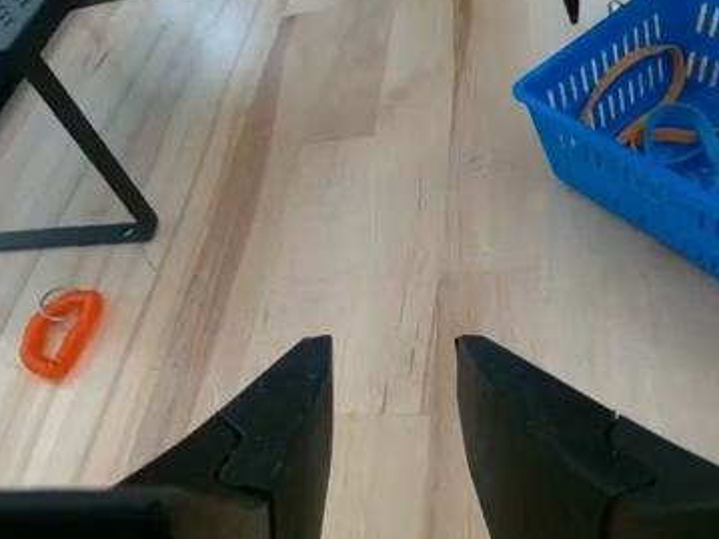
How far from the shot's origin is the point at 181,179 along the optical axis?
0.414m

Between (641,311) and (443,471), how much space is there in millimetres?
107

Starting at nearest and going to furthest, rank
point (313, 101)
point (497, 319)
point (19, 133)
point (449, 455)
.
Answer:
point (449, 455) → point (497, 319) → point (313, 101) → point (19, 133)

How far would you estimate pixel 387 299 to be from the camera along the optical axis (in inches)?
12.31

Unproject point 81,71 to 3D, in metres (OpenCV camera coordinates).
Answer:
(-0.240, -0.170, 0.545)

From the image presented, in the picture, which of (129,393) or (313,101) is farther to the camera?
(313,101)

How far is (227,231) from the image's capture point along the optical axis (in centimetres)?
37.2

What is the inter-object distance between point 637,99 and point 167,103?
12.63 inches

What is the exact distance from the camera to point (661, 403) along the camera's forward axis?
24.9cm

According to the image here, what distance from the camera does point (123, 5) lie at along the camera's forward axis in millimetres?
600

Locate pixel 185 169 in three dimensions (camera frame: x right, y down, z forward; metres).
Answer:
(-0.114, -0.065, 0.419)

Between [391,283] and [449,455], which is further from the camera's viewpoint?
[391,283]

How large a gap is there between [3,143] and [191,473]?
21.03 inches

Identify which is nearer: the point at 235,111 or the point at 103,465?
the point at 103,465

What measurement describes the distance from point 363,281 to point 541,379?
0.237 metres

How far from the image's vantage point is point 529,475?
7.8 cm

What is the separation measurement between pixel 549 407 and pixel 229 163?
359 millimetres

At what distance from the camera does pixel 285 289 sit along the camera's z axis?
1.098ft

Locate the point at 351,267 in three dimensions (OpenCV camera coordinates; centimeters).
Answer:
(-0.5, -0.1, 33.1)

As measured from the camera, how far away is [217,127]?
437 mm

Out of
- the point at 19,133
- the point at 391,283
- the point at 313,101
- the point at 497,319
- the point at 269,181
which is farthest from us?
the point at 19,133

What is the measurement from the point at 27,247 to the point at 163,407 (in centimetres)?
17.8

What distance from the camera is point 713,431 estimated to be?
0.783 feet
